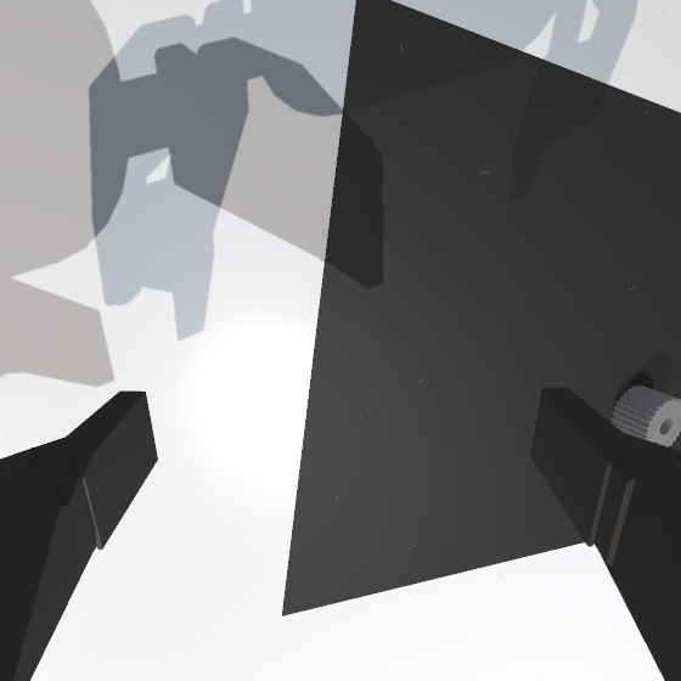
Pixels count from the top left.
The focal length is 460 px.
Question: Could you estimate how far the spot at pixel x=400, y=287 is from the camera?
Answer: The camera's distance to the spot at pixel x=400, y=287 comes out to 0.162 m.

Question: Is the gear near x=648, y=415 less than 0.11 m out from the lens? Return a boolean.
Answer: false

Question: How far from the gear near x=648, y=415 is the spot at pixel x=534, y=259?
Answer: The segment joining the spot at pixel x=534, y=259 and the gear near x=648, y=415 has a length of 0.101 m.

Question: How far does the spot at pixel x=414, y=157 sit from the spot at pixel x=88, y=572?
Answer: Taking depth into account, the spot at pixel x=88, y=572 and the spot at pixel x=414, y=157 are 0.168 m apart.

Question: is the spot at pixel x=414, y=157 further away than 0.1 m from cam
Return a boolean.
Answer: true

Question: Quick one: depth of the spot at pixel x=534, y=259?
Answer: Relative to the camera, the spot at pixel x=534, y=259 sits at a depth of 0.184 m.

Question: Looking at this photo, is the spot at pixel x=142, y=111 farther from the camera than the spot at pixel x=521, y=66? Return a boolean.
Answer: false

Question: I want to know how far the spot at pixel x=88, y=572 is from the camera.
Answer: The distance between the lens and the spot at pixel x=88, y=572 is 0.144 m.

